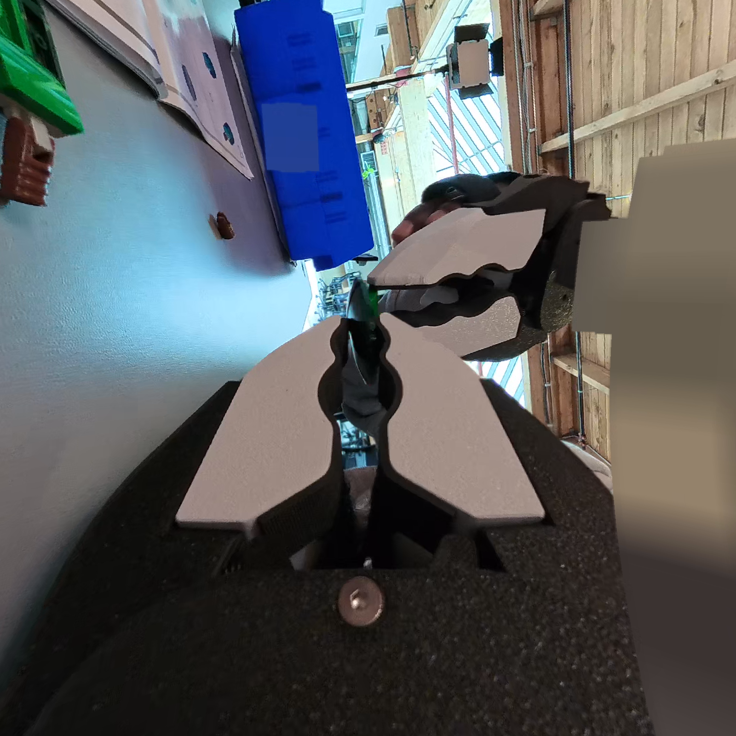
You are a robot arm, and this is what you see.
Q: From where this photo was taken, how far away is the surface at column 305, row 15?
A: 367mm
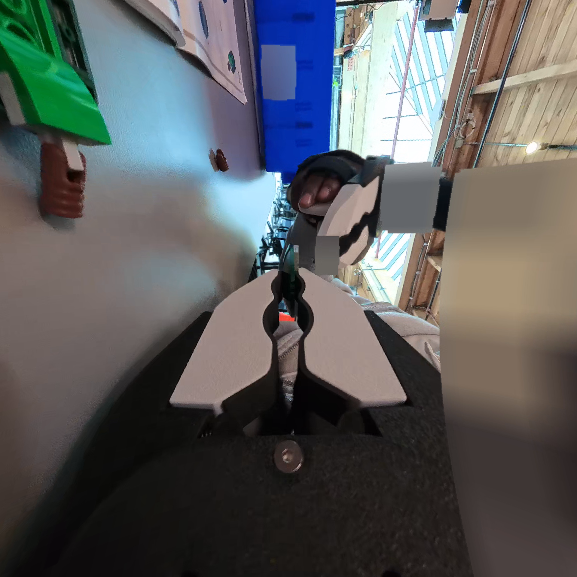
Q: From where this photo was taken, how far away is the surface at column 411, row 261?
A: 4571mm
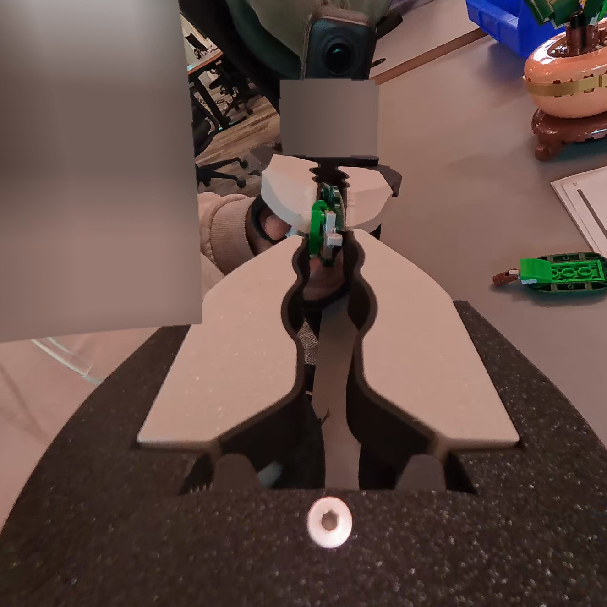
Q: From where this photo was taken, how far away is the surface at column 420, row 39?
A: 607mm
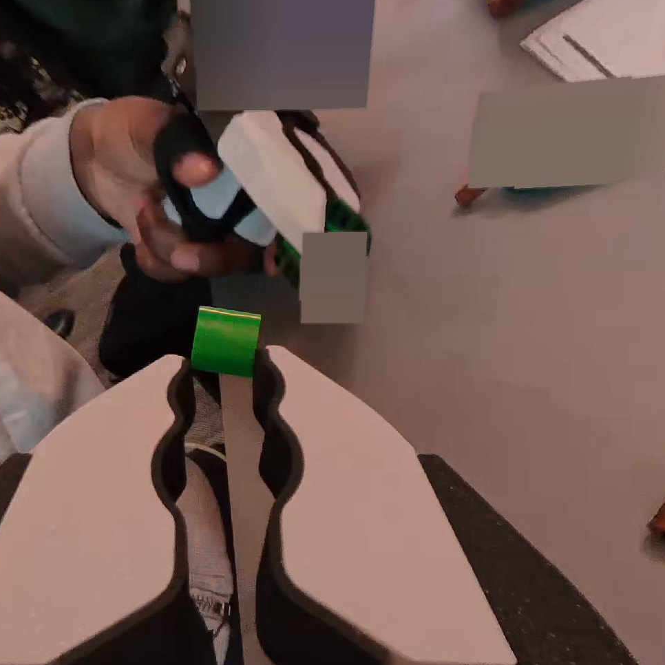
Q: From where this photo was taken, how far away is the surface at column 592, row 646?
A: 68mm
